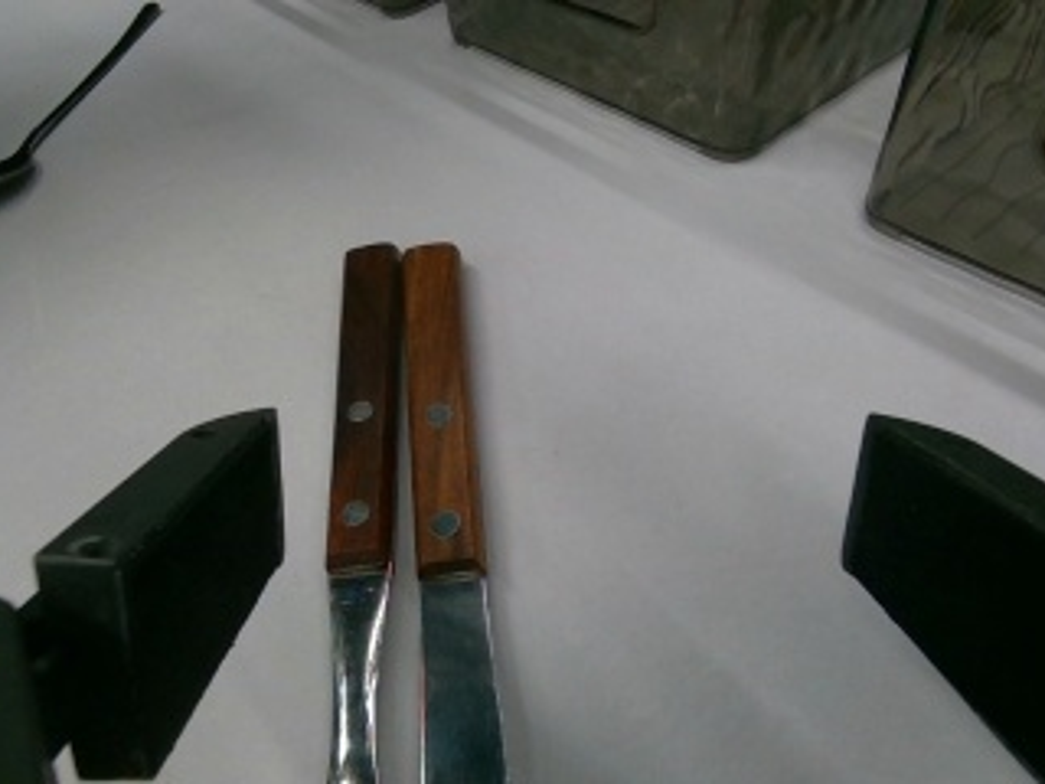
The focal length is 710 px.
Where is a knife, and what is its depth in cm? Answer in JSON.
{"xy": [462, 726], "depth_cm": 12.0}
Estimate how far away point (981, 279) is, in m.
0.17
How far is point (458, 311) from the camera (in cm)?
18.0
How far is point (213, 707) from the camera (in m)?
0.13
